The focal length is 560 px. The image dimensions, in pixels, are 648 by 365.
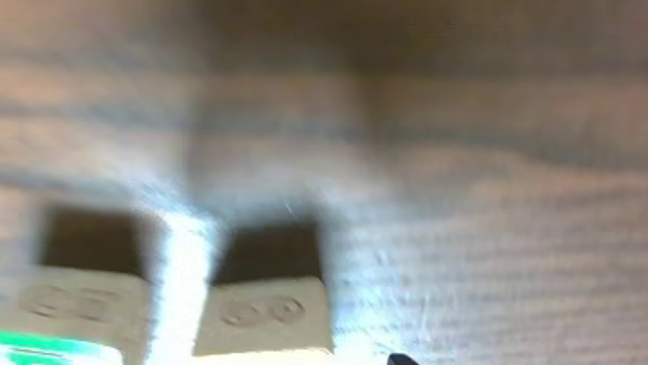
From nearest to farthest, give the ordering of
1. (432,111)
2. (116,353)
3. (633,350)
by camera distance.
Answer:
1. (116,353)
2. (432,111)
3. (633,350)

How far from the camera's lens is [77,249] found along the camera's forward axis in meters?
0.13

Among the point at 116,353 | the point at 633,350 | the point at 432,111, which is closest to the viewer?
the point at 116,353

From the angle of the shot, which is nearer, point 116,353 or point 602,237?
point 116,353

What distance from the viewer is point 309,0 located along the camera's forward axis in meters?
0.12

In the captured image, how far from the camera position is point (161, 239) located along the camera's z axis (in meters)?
0.13

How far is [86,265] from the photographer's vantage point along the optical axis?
5.13 inches

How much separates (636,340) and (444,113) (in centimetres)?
7.6

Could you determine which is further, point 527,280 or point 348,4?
point 527,280

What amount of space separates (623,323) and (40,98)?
148mm

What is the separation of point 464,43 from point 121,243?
8.9 centimetres

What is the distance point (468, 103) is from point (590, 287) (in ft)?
0.18

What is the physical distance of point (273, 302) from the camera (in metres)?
0.13

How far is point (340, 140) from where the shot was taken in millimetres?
126

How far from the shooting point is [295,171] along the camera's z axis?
127mm

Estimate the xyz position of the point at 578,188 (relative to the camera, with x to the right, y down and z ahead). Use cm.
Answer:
(5.6, 0.2, 13.4)

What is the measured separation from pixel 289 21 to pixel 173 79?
2.8 centimetres

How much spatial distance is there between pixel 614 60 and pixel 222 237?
0.301 feet

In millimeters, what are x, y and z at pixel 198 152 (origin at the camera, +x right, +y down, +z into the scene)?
(-29, -7, 124)

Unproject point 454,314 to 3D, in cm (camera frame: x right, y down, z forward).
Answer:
(3.1, 3.3, 14.1)

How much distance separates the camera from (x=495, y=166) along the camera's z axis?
5.14 inches

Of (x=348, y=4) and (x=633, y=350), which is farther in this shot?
(x=633, y=350)

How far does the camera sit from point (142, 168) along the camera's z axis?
0.408 ft
